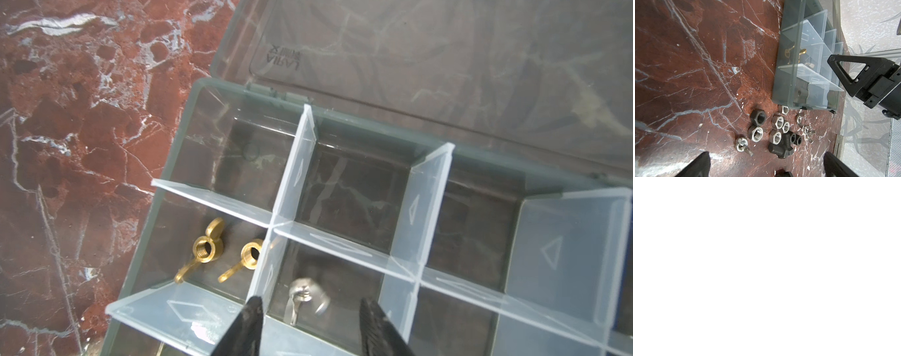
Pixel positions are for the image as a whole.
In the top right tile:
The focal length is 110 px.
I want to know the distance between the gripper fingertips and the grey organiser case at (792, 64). 5.4 inches
